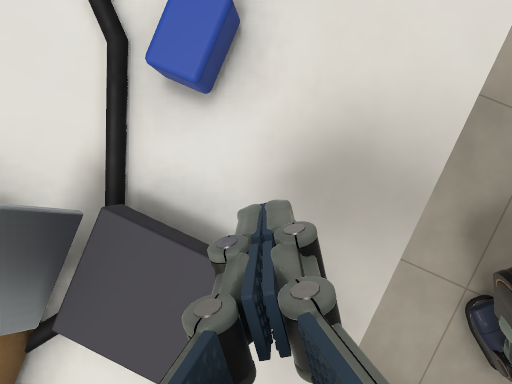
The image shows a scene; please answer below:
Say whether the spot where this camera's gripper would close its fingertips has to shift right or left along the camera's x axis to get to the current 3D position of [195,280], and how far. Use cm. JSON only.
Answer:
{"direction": "left", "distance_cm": 4.3}

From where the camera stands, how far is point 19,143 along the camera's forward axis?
0.31 metres

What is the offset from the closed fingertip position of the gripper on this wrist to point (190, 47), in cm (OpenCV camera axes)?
(-4.7, -11.3, 7.9)

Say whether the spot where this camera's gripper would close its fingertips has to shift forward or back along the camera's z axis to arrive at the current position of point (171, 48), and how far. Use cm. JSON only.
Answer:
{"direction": "forward", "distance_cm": 8.1}

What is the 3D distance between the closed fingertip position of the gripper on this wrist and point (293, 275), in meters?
0.05

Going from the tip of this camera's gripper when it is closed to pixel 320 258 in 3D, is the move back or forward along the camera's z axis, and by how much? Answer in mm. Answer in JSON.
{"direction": "back", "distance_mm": 24}

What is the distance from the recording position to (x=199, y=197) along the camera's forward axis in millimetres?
293

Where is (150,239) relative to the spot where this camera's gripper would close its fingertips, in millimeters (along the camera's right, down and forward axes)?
(-72, 8, 81)

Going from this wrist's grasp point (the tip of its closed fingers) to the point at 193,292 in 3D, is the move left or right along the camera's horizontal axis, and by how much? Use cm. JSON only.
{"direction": "left", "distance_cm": 4.5}

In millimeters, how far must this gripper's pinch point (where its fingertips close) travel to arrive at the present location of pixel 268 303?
56

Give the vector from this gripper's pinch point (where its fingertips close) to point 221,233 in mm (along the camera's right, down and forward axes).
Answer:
(-31, 8, 121)

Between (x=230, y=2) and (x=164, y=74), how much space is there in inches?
2.56

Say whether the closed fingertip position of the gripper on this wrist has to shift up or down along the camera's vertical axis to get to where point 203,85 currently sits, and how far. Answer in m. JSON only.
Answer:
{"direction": "up", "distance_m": 0.093}

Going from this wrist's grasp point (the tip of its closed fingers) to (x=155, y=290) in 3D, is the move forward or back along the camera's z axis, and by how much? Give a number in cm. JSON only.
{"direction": "forward", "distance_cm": 8.1}

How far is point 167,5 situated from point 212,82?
0.183 feet

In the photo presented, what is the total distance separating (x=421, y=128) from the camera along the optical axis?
0.899 feet

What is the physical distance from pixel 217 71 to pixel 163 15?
0.164 ft

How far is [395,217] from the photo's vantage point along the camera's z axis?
278 millimetres

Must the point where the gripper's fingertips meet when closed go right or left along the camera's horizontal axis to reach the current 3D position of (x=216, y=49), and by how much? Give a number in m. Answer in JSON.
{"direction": "left", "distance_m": 0.031}

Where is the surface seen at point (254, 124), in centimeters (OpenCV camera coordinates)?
(-0.1, -4.9, 28.7)
